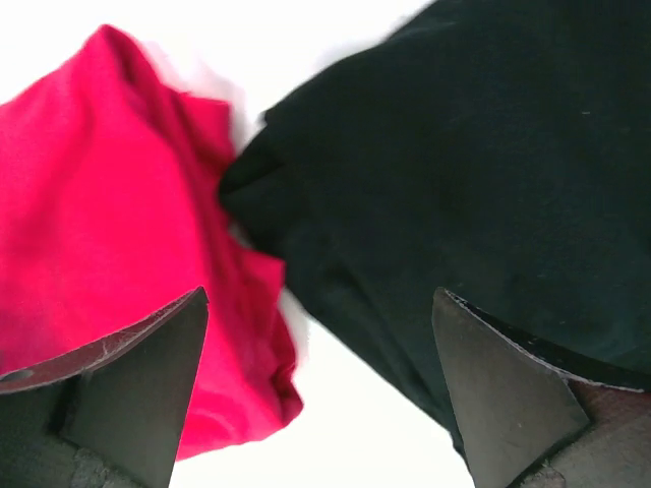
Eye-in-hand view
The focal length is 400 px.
Side offset from my fingertips to the cloth located at (466, 157)? A rough figure will do.
6 cm right.
Moving forward 2 cm along where it's aimed, does the hand stay short of the cloth located at (466, 157)? True or false?
True.
